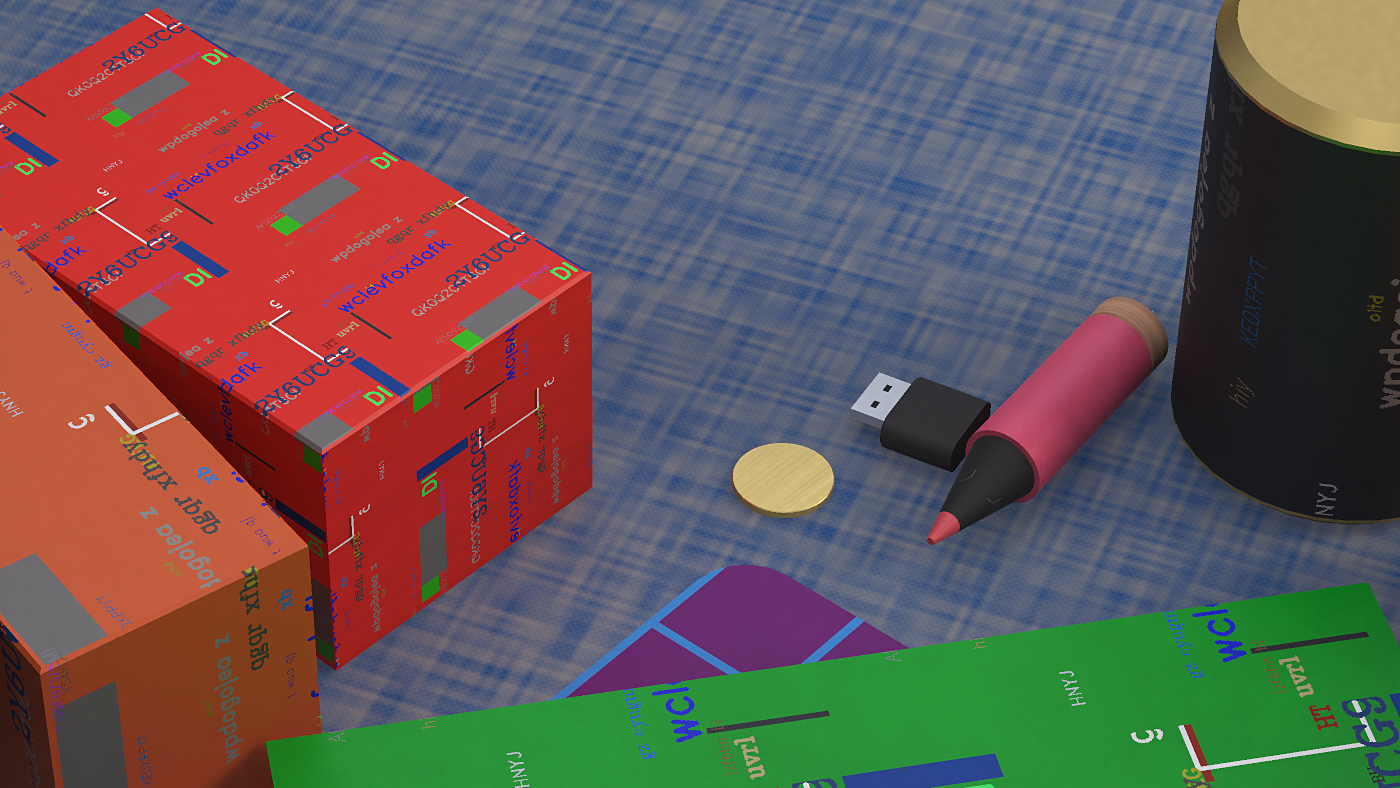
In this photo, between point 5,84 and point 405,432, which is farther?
point 5,84

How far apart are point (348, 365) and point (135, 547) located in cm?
7.4

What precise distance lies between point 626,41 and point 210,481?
0.863 feet

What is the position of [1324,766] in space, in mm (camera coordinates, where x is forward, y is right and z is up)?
(781, 122, -73)

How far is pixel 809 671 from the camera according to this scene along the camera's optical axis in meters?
0.798

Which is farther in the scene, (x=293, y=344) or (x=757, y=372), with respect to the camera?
(x=757, y=372)

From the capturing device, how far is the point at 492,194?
0.953 m

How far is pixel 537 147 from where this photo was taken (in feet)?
3.173

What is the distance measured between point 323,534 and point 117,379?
53mm

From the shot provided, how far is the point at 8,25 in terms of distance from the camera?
1001 millimetres

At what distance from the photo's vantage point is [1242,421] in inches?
33.87

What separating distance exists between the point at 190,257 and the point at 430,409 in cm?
6.5

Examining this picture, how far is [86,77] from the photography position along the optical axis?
882 millimetres

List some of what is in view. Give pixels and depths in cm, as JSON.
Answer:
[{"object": "plug", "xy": [921, 418], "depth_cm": 88.3}, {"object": "coin", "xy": [783, 480], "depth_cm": 87.7}]

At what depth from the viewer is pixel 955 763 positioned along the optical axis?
0.780 meters

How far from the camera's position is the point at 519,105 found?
97.9 centimetres

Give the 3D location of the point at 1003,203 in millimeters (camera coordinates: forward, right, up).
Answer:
(953, 72, 45)

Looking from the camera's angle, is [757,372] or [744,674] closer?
[744,674]
